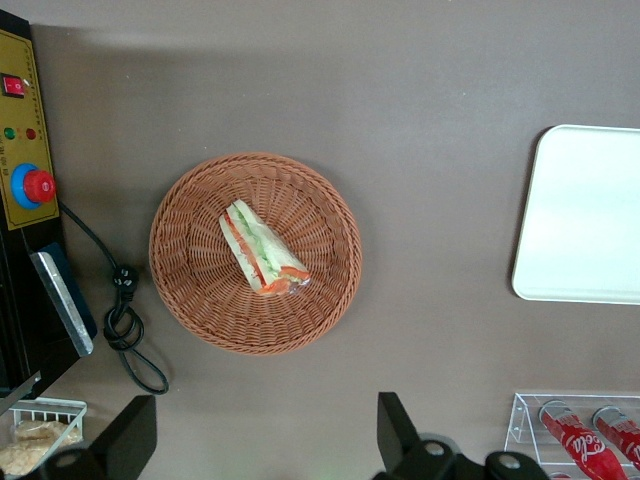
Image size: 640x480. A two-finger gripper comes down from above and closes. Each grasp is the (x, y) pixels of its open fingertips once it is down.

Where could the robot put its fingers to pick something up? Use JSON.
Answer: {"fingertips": [[112, 290], [140, 304]]}

